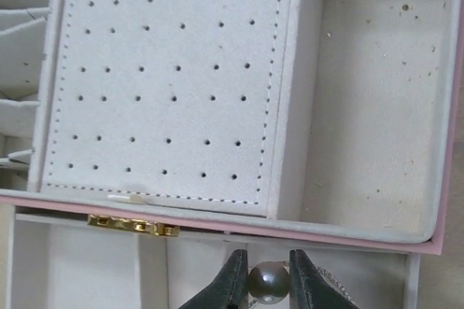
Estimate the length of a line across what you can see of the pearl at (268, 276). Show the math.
Actual span: about 1.4 cm
Endpoints: (268, 261), (268, 303)
Span in pixels = 303 - 261 = 42 px
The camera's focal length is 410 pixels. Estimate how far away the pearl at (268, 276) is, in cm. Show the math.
Depth = focal length * actual span / span in pixels = 410 * 1.4 / 42 = 13.7 cm
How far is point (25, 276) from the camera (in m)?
0.236
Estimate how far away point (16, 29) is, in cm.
17.4
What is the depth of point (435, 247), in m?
0.121
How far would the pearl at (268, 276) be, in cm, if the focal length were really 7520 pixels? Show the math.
Depth = focal length * actual span / span in pixels = 7520 * 1.4 / 42 = 250.7 cm
